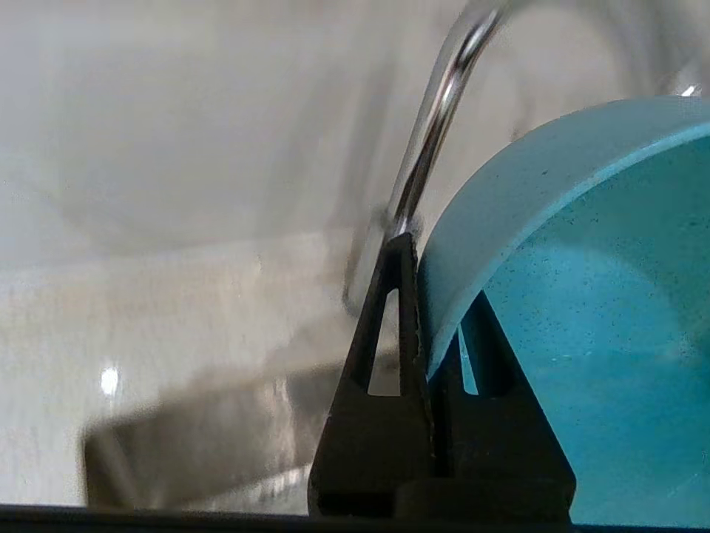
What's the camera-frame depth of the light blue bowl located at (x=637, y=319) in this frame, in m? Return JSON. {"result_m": 0.157}
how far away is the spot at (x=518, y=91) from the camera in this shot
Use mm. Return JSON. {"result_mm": 464}
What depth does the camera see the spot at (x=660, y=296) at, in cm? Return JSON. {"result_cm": 15.3}
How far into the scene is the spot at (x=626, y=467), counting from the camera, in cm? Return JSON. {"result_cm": 14.5}
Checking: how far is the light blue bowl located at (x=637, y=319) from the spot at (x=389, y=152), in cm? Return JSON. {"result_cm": 33.4}
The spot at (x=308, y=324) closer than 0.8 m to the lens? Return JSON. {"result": true}
